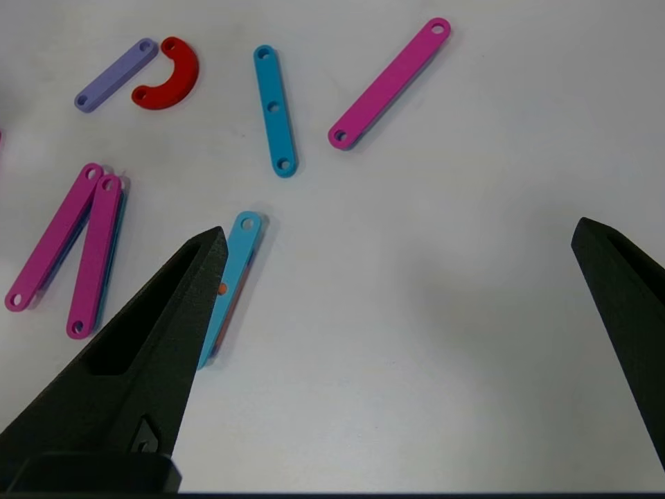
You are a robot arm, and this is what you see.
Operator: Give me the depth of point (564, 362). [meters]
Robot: 0.274 meters.
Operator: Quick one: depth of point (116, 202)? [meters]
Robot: 0.365 meters.
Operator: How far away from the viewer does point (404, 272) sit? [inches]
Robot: 12.3 inches.
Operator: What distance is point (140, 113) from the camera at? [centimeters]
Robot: 39.7 centimeters.
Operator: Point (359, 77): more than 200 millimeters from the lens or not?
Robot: Yes.
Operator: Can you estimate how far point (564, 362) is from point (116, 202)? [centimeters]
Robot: 34.6 centimeters.
